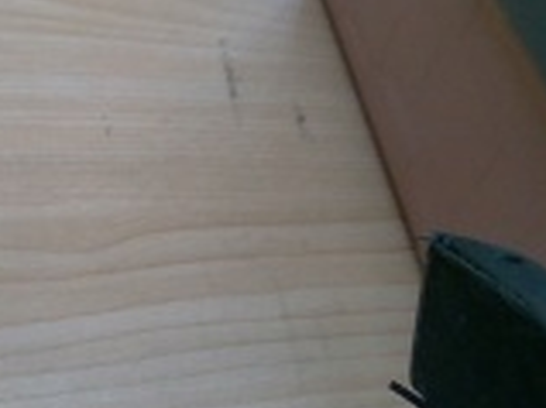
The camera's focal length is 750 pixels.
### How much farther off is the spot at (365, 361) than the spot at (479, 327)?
10.6 cm

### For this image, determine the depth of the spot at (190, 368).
18.5 cm

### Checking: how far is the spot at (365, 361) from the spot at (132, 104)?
10.7 cm

